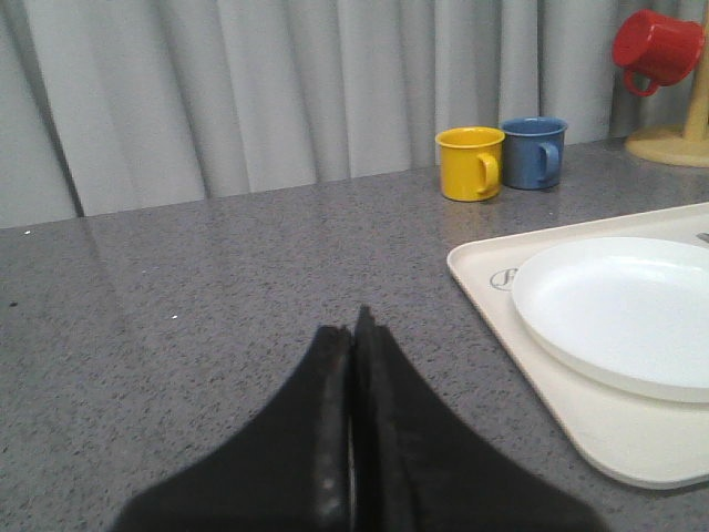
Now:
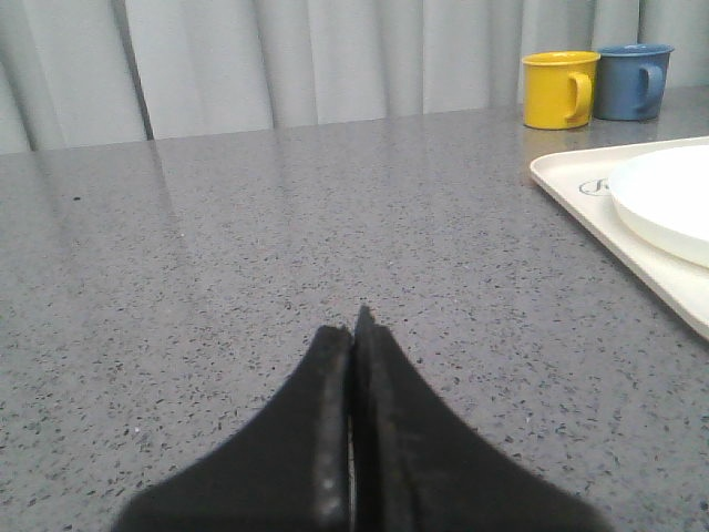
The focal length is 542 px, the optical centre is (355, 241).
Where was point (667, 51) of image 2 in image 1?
[561, 130]
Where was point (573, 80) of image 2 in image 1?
[481, 161]
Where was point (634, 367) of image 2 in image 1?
hidden
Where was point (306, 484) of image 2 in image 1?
on the gripper
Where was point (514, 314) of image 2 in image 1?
hidden
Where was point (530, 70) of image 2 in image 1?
[443, 149]
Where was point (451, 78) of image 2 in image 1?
[374, 144]
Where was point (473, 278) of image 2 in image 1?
hidden
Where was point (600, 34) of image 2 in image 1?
[506, 102]
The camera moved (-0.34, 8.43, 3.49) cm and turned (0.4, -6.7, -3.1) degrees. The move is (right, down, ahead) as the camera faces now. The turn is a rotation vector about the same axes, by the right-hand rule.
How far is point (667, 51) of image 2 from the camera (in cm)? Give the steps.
In image 1: (561, 130)
Lens distortion: small
Corrected for the turn = (561, 130) rotated by (-0.4, 6.7, 3.1) degrees = (643, 142)
Parallax in y = 142 - 51 = 91 px
Pixels from centre = 142 - 241 = -99 px
Depth = (focal length * move down - pixels from centre * move ahead) / parallax = (542 * 8.43 - (-99) * 3.49) / 91 = (4569.06 - (-345.51)) / 91 = 4914.57 / 91 = 54.0 cm
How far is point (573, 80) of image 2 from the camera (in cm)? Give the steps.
In image 1: (481, 161)
Lens distortion: small
Corrected for the turn = (481, 161) rotated by (-0.4, 6.7, 3.1) degrees = (554, 171)
Parallax in y = 171 - 80 = 91 px
Pixels from centre = 171 - 241 = -70 px
Depth = (focal length * move down - pixels from centre * move ahead) / parallax = (542 * 8.43 - (-70) * 3.49) / 91 = (4569.06 - (-244.3)) / 91 = 4813.36 / 91 = 52.9 cm
